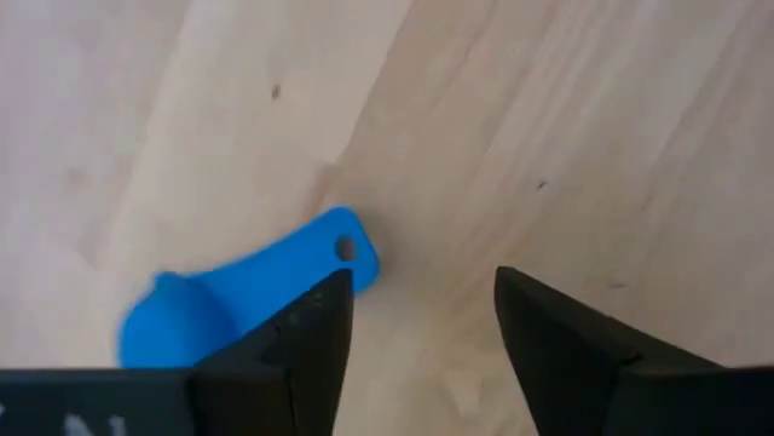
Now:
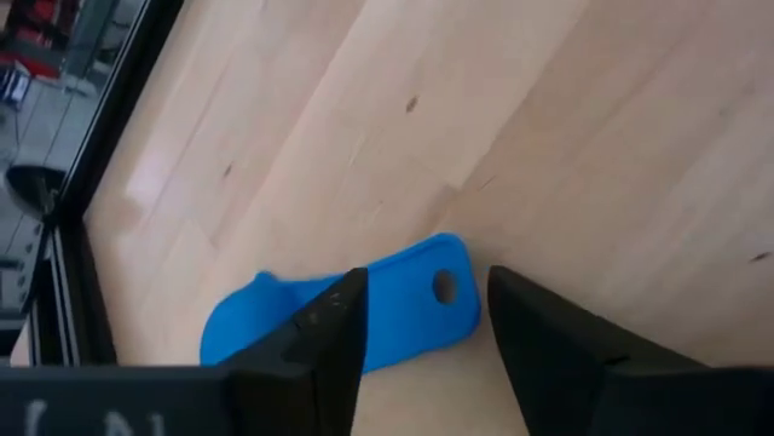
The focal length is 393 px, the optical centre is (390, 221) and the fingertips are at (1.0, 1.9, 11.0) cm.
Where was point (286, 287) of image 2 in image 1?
[193, 282]
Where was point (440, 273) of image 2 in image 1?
[339, 239]
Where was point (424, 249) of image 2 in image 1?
[320, 222]
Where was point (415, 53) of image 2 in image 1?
[266, 42]
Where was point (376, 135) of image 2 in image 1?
[246, 123]
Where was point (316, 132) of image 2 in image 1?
[177, 125]
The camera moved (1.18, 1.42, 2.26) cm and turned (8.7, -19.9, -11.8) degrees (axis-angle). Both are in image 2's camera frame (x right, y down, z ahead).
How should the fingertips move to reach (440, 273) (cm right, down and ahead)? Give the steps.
Same point in image 1: (339, 239)
Lens distortion: small
With the camera's turn undone = (339, 239) rotated by (-8.7, 19.9, 11.8) degrees = (468, 304)
Shift in y = 304 - 273 = 31 px
Pixels from centre = 304 - 221 = 83 px
Depth = (focal length × move down - pixels from centre × move ahead) / shift = (393 × 1.42 - 83 × 2.26) / 31 = (558.06 - 187.58) / 31 = 370.48 / 31 = 12.0 cm
Right of the camera = (x - centre x) × depth / focal length = (440 - 390) × 12.0 / 393 = 1.5 cm
Down from the camera = (y - centre y) × depth / focal length = (273 - 221) × 12.0 / 393 = 1.6 cm
From the fingertips = (right, down, depth) - fingertips = (1.5, 1.6, 12.0) - (1.0, 1.9, 11.0) = (0.5, -0.3, 1.0) cm
Would the fingertips close on that exact spot? maybe
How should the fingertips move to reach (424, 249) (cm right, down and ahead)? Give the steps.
Same point in image 1: (320, 222)
Lens distortion: small
With the camera's turn undone = (320, 222) rotated by (-8.7, 19.9, 11.8) degrees = (452, 282)
Shift in y = 282 - 249 = 33 px
Pixels from centre = 282 - 221 = 61 px
Depth = (focal length × move down - pixels from centre × move ahead) / shift = (393 × 1.42 - 61 × 2.26) / 33 = (558.06 - 137.86) / 33 = 420.2 / 33 = 12.7 cm
Right of the camera = (x - centre x) × depth / focal length = (424 - 390) × 12.7 / 393 = 1.1 cm
Down from the camera = (y - centre y) × depth / focal length = (249 - 221) × 12.7 / 393 = 0.9 cm
From the fingertips = (right, down, depth) - fingertips = (1.1, 0.9, 12.7) - (1.0, 1.9, 11.0) = (0.1, -1.0, 1.7) cm
Would the fingertips close on that exact spot? no
